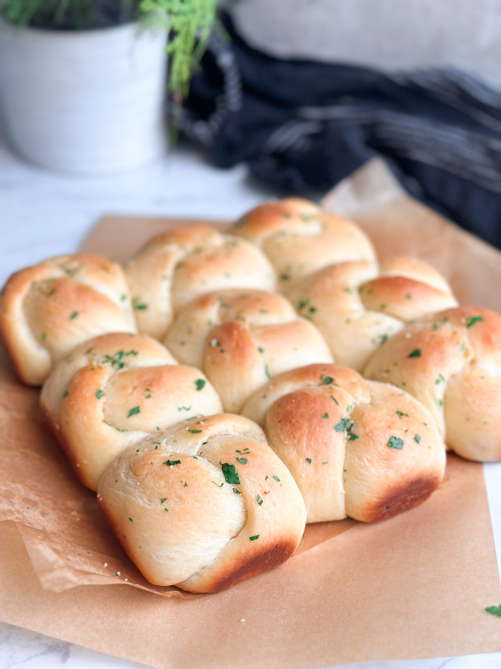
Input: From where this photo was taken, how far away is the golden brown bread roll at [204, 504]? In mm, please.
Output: The golden brown bread roll at [204, 504] sits about 414 millimeters away.
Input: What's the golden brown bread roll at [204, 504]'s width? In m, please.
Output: 0.069 meters
